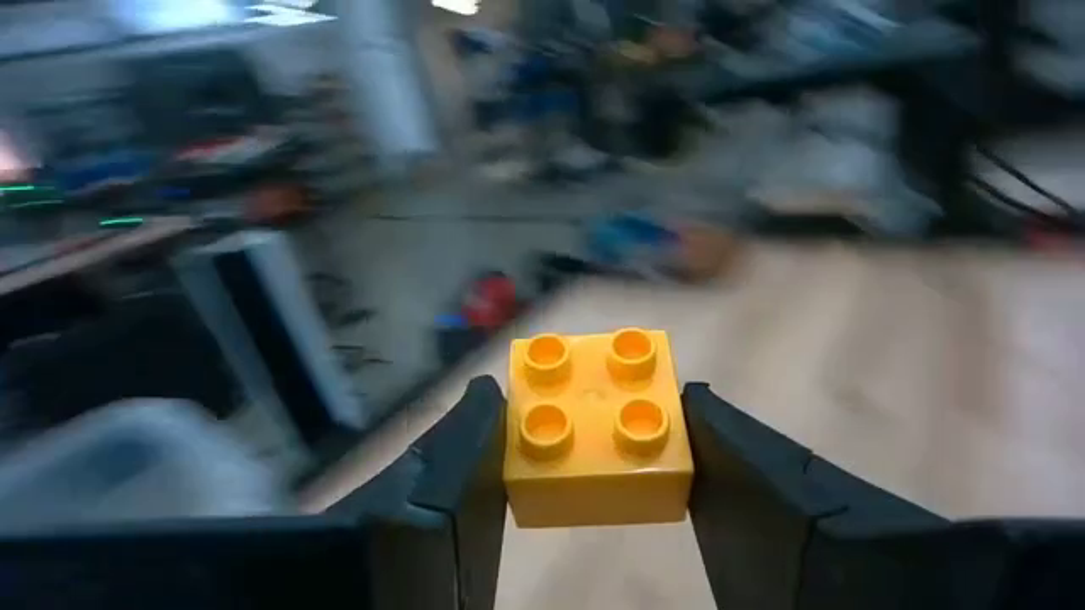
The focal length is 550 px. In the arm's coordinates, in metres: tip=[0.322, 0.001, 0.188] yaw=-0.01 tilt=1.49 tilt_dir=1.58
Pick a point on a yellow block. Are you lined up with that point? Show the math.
Yellow block: at (597, 429)
Where the gripper would land, going straight down: (598, 405)
Gap right in the picture ≈ 0.000 m
Gap up in the picture ≈ -0.013 m
Picture right, in the arm's axes = (cos(yaw), sin(yaw)) = (cos(-0.01), sin(-0.01)) = (1.000, -0.010)
Picture up, in the arm's axes = (-sin(yaw), cos(yaw)) = (0.010, 1.000)
Move = gap right * picture right + gap up * picture up = 0.000 * (1.000, -0.010) + (-0.013) * (0.010, 1.000) = (0.000, -0.013) m
Goal = tip + move = (0.322, 0.001) + (0.000, -0.013) = (0.322, -0.012) m
Distance to move = sqrt(0.000^2 + (-0.013)^2) = 0.013 m
Lined up (within 0.02 m)? 0.013 < 0.02, so yes
